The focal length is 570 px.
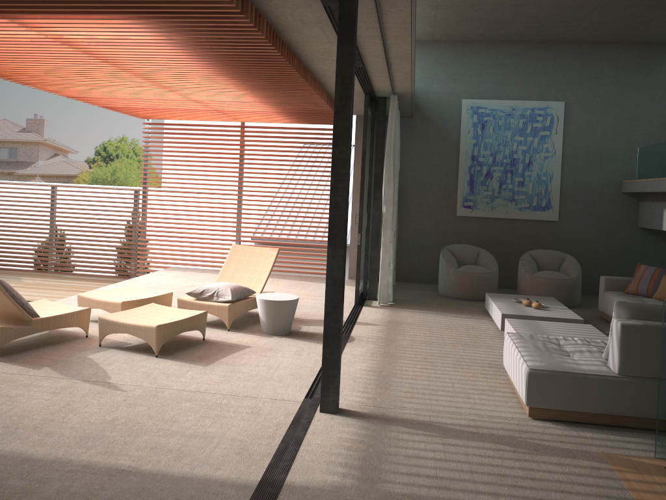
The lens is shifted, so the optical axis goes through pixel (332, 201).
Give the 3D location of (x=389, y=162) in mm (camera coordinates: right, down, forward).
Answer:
(792, -546, 7997)

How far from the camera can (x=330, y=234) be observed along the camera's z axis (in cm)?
399

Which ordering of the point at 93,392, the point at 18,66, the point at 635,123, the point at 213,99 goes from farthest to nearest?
the point at 635,123 → the point at 213,99 → the point at 18,66 → the point at 93,392

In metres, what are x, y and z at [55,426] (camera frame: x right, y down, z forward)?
(-1.75, 1.42, 3.63)

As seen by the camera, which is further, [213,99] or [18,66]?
[213,99]

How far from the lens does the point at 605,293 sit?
7635 millimetres

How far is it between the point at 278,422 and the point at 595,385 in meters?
2.19

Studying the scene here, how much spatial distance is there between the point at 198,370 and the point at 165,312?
1098 mm

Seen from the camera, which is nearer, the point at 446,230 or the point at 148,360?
the point at 148,360

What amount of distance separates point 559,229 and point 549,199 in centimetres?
54

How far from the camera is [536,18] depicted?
28.4 feet

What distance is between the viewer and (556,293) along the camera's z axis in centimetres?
841

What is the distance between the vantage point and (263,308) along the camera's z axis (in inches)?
241

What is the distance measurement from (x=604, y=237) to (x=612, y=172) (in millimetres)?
1116

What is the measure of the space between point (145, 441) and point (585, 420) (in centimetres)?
295

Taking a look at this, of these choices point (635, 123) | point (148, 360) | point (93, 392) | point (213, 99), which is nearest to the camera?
point (93, 392)

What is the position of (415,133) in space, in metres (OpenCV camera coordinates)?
(1.48, -1.21, 10.25)

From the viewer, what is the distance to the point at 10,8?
418 cm

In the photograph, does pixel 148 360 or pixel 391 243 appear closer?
pixel 148 360

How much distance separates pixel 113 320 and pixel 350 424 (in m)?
2.66

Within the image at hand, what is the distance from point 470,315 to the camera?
7611 millimetres

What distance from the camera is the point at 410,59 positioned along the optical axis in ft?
19.5

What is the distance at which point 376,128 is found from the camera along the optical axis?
9.12 m
